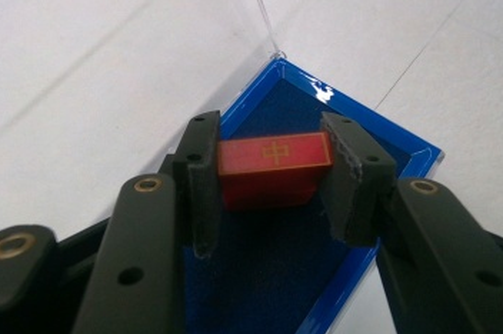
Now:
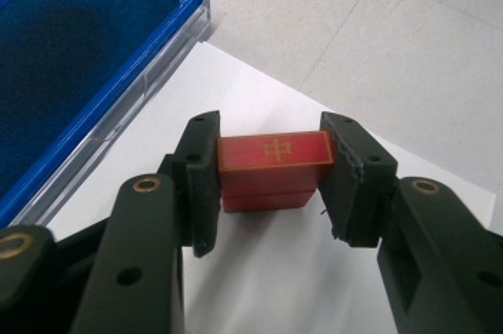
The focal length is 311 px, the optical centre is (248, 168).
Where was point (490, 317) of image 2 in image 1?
on the gripper
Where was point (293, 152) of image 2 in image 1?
moved
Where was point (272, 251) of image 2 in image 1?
moved
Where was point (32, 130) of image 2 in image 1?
[266, 316]
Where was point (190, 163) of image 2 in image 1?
on the gripper
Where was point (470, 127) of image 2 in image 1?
out of view
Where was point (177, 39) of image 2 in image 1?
hidden
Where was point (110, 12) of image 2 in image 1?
hidden
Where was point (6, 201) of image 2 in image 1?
out of view
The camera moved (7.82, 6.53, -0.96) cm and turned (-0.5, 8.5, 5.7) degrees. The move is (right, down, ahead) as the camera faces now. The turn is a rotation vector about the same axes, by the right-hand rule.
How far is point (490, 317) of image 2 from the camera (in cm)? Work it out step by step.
In image 1: it moves with the camera, so can't triangulate
Estimated depth ≈ 4.7 cm
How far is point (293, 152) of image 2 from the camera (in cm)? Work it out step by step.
In image 1: it moved, so can't triangulate
Estimated depth ≈ 9.8 cm
